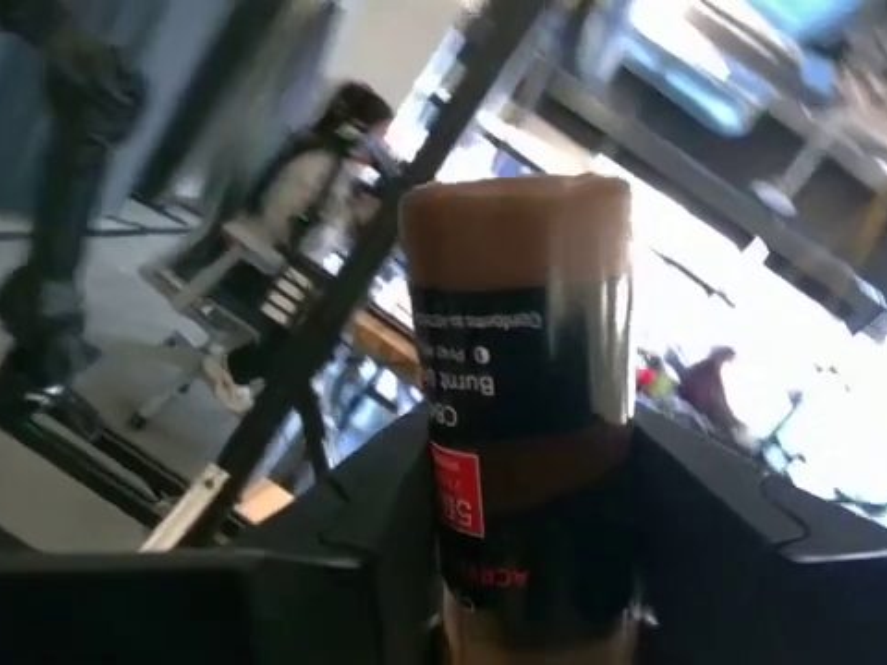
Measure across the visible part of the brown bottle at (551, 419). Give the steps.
Real size ~ 2.8 cm
Edges: (431, 422), (629, 418)
Apparent size = sqrt((629 - 431)**2 + (422 - 418)**2) = 198 px
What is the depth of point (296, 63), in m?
3.579
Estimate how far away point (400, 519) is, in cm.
6.4
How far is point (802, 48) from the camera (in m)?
2.878
